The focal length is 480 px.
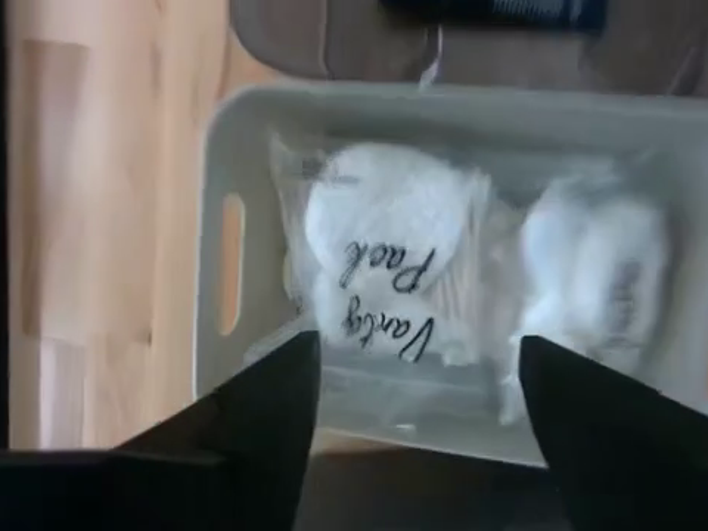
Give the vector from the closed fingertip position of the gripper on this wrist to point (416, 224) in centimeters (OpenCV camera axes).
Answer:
(1.0, -3.6, 8.2)

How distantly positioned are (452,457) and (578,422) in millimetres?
185

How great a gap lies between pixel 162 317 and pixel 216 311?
0.110 meters

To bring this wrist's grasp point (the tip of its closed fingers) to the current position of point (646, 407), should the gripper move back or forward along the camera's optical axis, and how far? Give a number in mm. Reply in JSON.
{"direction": "back", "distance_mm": 41}

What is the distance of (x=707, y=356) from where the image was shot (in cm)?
21.6

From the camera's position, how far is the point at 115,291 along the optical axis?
0.922 feet

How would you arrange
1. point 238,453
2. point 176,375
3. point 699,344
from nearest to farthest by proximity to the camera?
point 238,453, point 699,344, point 176,375

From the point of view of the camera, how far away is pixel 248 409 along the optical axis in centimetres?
7.0

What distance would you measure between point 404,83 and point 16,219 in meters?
0.238

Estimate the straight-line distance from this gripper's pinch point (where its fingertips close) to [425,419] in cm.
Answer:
10.8

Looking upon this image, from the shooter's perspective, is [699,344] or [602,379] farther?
[699,344]

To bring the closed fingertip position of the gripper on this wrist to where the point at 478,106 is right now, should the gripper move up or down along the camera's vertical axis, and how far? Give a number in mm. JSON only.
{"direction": "up", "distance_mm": 78}

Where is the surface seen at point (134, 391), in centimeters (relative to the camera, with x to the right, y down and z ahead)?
(-13.0, 7.5, 28.8)

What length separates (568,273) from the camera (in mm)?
189

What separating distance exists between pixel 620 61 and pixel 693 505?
0.210 metres

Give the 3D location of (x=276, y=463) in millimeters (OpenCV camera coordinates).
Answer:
(-12, 32, 76)

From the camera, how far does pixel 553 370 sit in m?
0.086

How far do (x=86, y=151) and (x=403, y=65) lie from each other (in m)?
0.181

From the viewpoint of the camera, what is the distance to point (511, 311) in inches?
7.73

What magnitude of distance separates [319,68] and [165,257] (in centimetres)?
13.2

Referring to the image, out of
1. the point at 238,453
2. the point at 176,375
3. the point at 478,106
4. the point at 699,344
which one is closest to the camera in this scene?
the point at 238,453

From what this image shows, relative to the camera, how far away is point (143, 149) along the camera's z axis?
26.5cm

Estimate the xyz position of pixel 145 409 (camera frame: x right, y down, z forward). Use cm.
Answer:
(-12.4, 8.6, 28.8)

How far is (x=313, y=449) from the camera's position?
0.863 ft

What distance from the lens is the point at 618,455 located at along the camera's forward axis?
67 millimetres

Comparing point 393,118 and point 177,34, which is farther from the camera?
point 177,34

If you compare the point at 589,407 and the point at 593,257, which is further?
the point at 593,257
